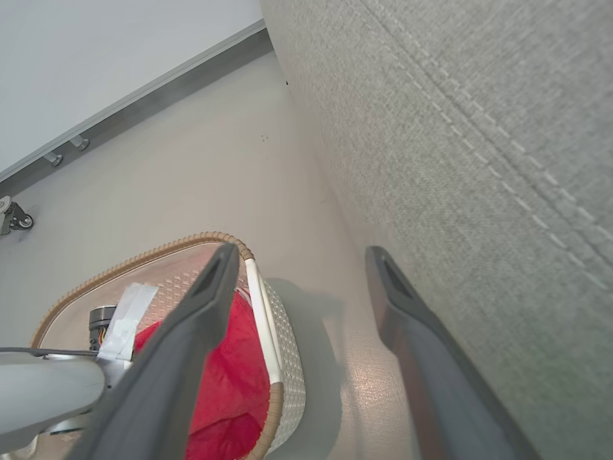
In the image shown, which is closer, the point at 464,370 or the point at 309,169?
the point at 464,370

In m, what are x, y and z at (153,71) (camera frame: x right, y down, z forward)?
(-0.339, -0.351, 0.676)

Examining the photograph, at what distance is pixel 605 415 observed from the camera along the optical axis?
80mm

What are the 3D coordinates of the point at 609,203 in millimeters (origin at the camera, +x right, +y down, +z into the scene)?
(72, -6, 76)

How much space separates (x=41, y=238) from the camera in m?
0.685

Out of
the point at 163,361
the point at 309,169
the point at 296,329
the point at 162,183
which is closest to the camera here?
the point at 163,361

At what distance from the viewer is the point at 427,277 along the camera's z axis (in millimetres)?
127

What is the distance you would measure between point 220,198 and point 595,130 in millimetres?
540

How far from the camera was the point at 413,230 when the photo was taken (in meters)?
0.128

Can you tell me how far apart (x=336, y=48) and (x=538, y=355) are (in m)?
0.155

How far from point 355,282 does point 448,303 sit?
31.0cm

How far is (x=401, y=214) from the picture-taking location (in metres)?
0.134

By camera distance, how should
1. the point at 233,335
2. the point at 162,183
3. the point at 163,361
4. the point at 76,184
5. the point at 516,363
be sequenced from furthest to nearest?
the point at 76,184, the point at 162,183, the point at 233,335, the point at 516,363, the point at 163,361

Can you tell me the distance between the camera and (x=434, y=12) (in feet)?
0.382

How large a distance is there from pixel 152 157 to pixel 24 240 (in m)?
0.377

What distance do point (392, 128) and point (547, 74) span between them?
53 millimetres

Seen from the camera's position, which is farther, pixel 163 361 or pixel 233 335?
pixel 233 335

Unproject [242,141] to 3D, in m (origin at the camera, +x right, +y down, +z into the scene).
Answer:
(-0.126, -0.174, 0.616)

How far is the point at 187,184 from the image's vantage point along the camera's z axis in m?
0.610

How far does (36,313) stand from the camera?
23.21 inches

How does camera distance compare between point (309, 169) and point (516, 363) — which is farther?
point (309, 169)

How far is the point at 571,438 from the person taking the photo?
91 millimetres

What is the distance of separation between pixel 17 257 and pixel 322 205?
0.731 metres
